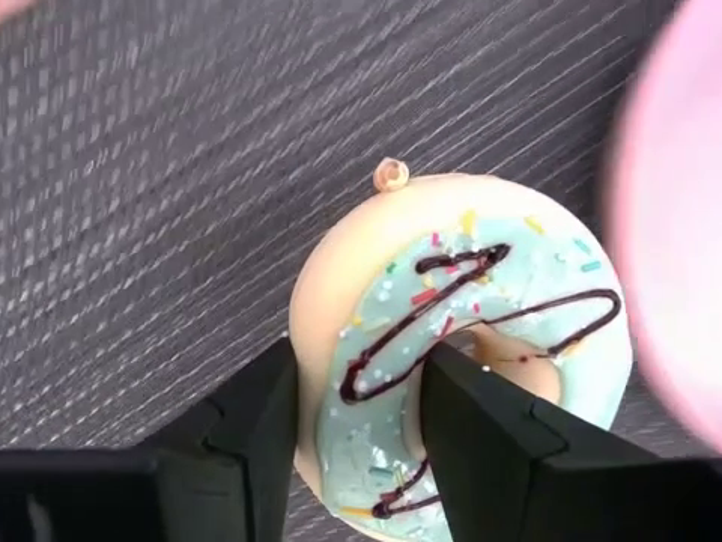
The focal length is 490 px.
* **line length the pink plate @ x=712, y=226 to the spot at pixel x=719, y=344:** 4.4 cm.
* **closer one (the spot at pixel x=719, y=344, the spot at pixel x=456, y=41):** The spot at pixel x=456, y=41.
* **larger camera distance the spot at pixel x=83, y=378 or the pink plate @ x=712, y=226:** The pink plate @ x=712, y=226.
